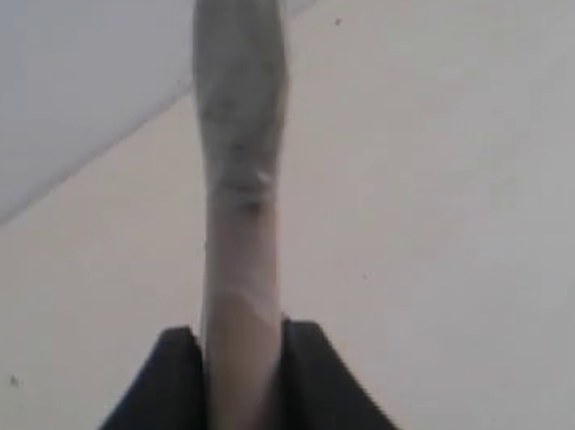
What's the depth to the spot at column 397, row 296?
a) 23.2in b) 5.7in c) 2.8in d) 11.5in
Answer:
d
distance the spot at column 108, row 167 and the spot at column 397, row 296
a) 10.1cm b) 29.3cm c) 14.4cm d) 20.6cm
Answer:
c
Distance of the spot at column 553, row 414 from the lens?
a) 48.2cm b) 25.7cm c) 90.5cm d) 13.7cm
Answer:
b
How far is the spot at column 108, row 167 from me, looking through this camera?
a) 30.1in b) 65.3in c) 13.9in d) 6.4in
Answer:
c
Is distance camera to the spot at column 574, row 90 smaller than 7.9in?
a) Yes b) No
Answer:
b
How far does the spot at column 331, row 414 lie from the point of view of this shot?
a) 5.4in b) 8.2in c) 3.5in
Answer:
c
